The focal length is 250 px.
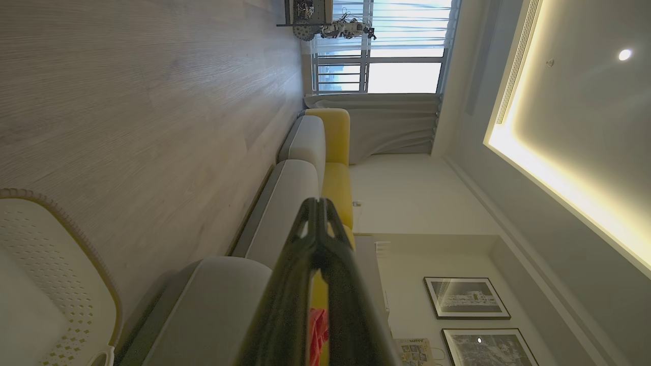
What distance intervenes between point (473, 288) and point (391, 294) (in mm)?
797

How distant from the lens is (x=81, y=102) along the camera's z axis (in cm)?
46.9

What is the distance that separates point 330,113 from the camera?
296.5 cm

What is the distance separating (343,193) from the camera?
2.469m

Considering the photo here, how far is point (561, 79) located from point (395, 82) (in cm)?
188.7

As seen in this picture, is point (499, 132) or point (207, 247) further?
point (499, 132)

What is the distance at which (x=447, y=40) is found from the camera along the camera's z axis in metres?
3.299

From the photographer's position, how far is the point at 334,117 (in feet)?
9.663

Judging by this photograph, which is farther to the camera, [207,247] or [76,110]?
[207,247]

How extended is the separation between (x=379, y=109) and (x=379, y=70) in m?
0.553

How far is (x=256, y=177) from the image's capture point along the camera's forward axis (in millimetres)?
1528

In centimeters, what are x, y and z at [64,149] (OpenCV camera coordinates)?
(-47.5, -4.6, 43.8)

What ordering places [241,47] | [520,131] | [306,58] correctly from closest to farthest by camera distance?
1. [241,47]
2. [520,131]
3. [306,58]

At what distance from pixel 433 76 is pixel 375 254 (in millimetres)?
2824

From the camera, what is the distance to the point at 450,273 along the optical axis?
239.8 centimetres

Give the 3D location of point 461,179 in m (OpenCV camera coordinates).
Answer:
(1.898, 0.063, 3.388)

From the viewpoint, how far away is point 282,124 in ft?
7.348

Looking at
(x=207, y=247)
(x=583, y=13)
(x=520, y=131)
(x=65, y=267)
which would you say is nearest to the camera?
(x=65, y=267)

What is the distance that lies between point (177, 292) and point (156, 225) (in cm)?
19.5

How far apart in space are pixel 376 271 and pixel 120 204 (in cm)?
189.0

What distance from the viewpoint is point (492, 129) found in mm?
2995

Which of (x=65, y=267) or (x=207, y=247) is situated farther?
(x=207, y=247)

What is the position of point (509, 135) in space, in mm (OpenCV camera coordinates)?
(2245, -471, 2922)
